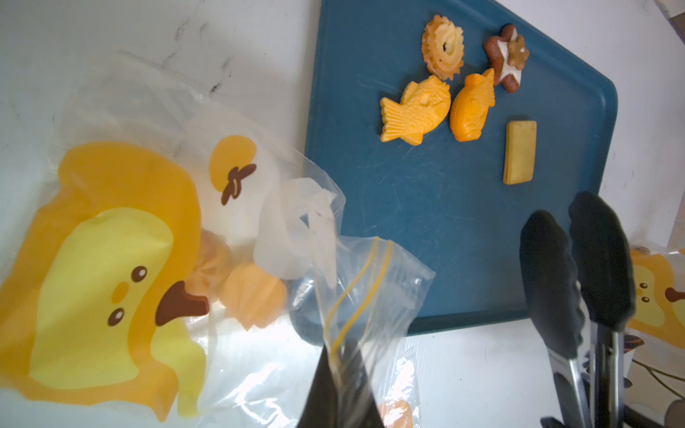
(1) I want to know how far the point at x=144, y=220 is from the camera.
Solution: 10.1 cm
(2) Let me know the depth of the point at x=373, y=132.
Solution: 17.8 cm
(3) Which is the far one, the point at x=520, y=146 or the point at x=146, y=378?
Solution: the point at x=520, y=146
